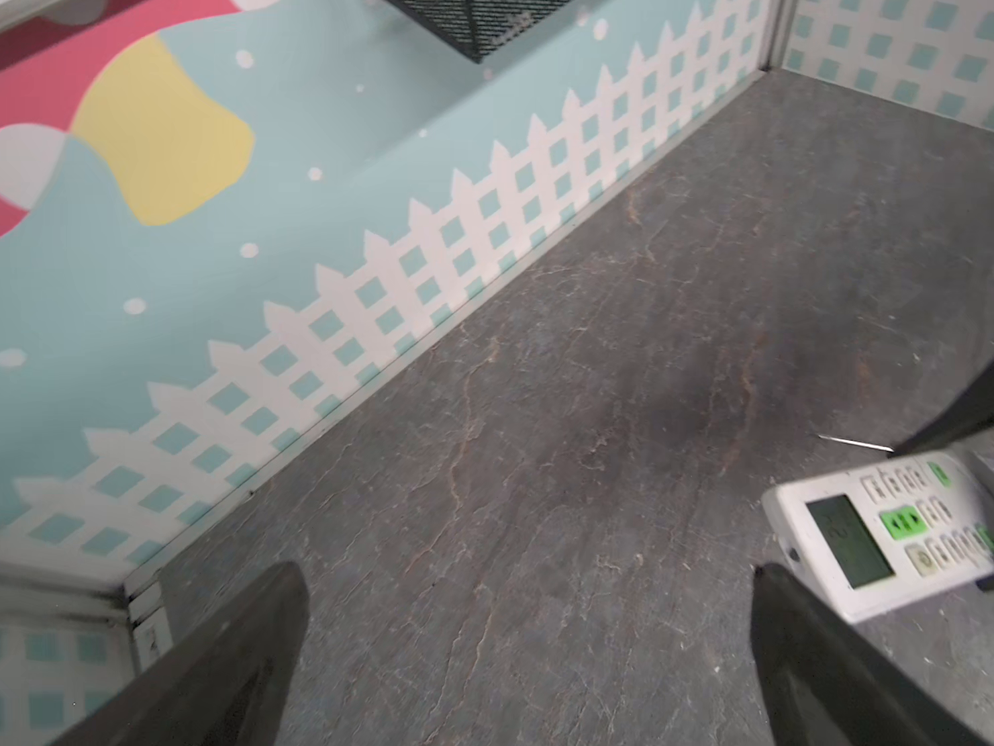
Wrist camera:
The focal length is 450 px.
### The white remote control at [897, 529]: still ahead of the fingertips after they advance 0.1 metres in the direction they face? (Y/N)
N

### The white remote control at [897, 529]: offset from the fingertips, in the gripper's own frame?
right 0.173 metres, down 0.079 metres, forward 0.084 metres

